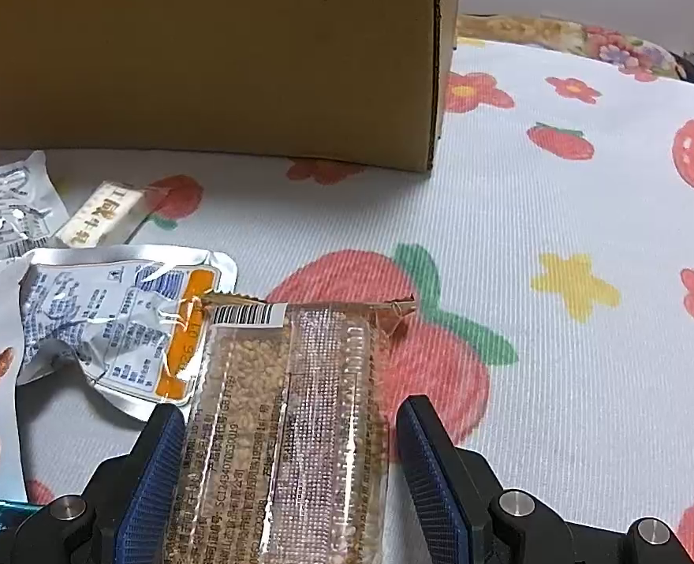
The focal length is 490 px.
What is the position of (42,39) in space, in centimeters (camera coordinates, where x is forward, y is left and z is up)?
(17.8, 14.2, 11.8)

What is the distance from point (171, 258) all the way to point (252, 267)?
0.094 ft

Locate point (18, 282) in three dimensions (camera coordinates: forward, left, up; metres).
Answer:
(0.138, 0.111, 0.000)

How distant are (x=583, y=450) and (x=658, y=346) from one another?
0.163ft

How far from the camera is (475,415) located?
0.126 metres

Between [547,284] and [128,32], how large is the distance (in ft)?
0.631

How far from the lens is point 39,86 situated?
202mm

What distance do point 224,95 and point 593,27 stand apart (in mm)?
1223

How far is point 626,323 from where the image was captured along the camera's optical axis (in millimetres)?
143

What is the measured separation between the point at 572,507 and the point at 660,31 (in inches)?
86.87

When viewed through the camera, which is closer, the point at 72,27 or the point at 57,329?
the point at 57,329

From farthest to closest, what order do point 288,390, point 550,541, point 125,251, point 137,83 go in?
1. point 137,83
2. point 125,251
3. point 288,390
4. point 550,541

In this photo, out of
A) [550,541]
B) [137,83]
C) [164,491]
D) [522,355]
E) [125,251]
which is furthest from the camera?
[137,83]

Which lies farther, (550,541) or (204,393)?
(204,393)

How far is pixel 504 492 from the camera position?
80 millimetres

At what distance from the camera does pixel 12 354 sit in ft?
0.389

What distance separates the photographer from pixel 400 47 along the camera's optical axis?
159 millimetres

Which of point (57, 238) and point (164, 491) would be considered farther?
point (57, 238)

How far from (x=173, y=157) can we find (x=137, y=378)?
5.10 inches

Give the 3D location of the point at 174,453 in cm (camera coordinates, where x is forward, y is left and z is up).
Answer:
(9.8, 3.8, -3.8)

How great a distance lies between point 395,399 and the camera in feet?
0.429

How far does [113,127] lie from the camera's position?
21.7 centimetres

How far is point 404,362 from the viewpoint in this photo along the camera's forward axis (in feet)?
0.455
